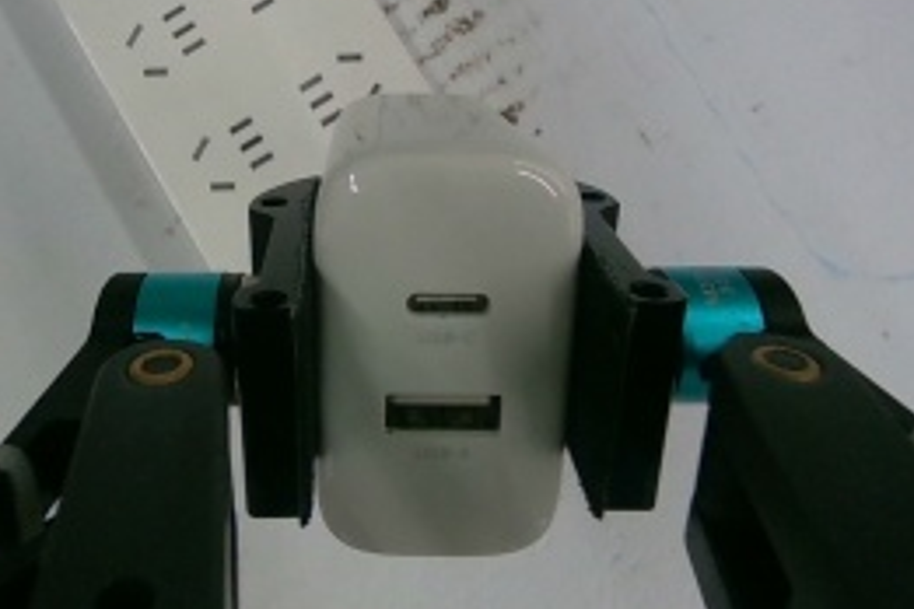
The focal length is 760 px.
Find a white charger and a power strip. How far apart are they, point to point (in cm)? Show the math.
White charger: pixel (446, 204), depth ≈ 8.3 cm
Power strip: pixel (236, 33), depth ≈ 23.7 cm
Offset in the image plane ≈ 6.8 cm
Depth offset = 23.7 - 8.3 = 15.4 cm
Distance = √(offset in the image plane² + depth offset²) = √(6.8² + 15.4²) = 16.8 cm
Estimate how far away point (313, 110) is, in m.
0.233
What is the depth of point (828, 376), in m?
0.068
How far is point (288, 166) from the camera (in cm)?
23.3
